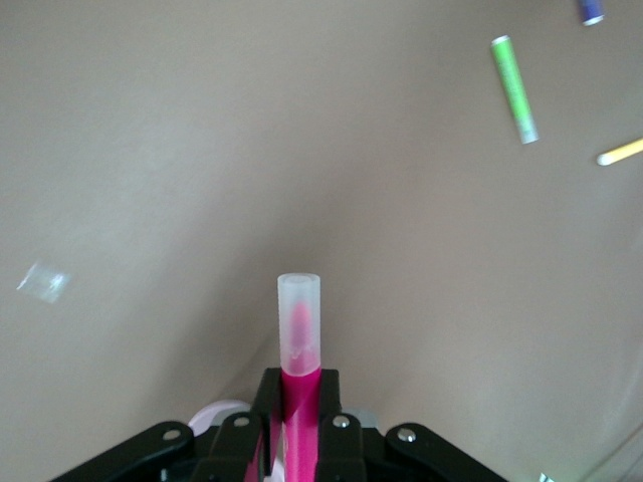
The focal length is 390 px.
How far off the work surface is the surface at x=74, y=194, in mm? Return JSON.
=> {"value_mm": 0}
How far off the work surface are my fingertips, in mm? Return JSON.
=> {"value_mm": 235}
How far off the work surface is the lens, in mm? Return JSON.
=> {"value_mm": 390}
